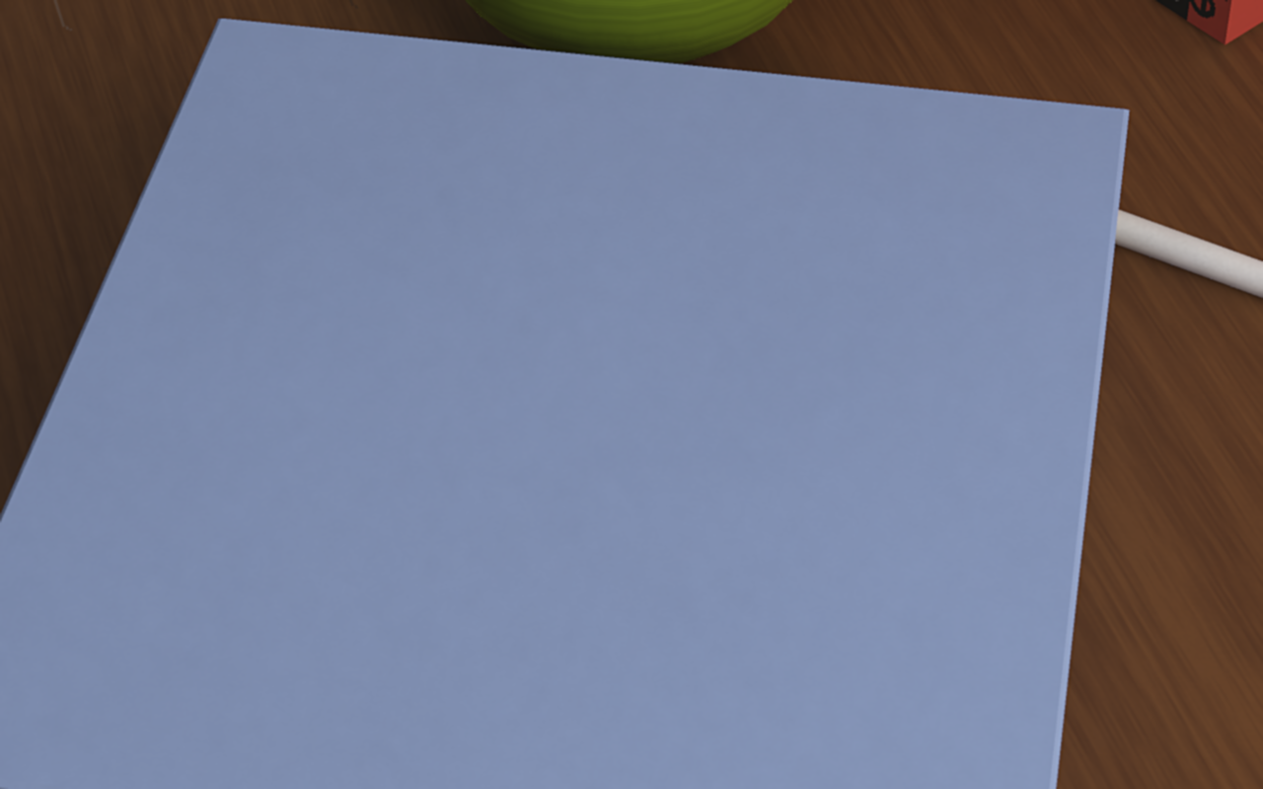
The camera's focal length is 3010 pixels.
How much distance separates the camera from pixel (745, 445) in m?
~0.416m

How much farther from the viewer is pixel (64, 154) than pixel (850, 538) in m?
~0.126m

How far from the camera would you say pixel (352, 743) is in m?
~0.382m

